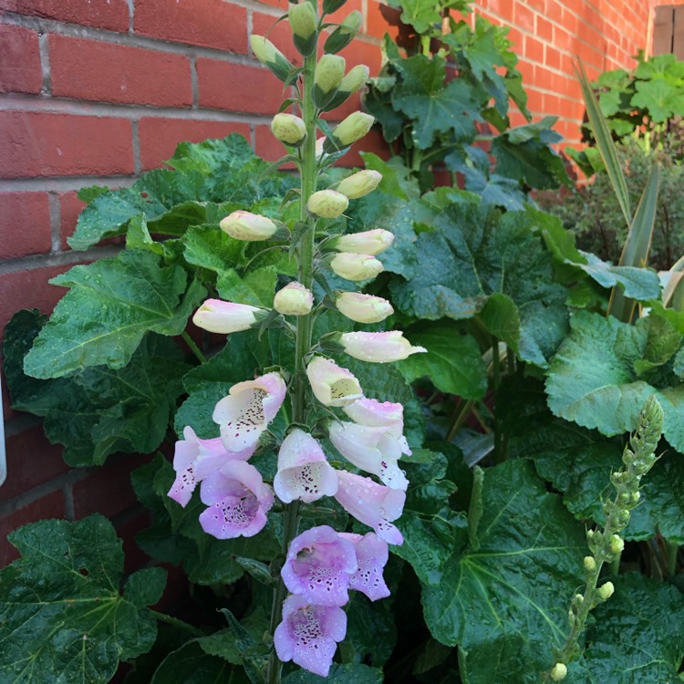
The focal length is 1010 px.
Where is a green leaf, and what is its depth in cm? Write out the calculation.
Position in the image: (98, 397)
Edge pixels: (6, 377), (174, 411)
Apparent span = √((174 - 6)² + (411 - 377)²) = 171 px
True span ≈ 20.7 cm
Depth = focal length × true span / apparent span = 1010 × 20.7 / 171 = 122.3 cm
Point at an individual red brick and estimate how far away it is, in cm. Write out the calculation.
Position in the image: (119, 73)
Edge pixels: (51, 62), (191, 86)
Apparent span = √((191 - 51)² + (86 - 62)²) = 142 px
True span ≈ 18.5 cm
Depth = focal length × true span / apparent span = 1010 × 18.5 / 142 = 131.6 cm
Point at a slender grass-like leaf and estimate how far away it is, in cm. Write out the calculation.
Position in the image: (604, 143)
Edge pixels: (578, 63), (631, 222)
Apparent span = √((631 - 578)² + (222 - 63)²) = 168 px
True span ≈ 29.8 cm
Depth = focal length × true span / apparent span = 1010 × 29.8 / 168 = 179.2 cm
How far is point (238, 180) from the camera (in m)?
1.300
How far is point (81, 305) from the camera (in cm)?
112.7
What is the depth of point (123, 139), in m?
1.334
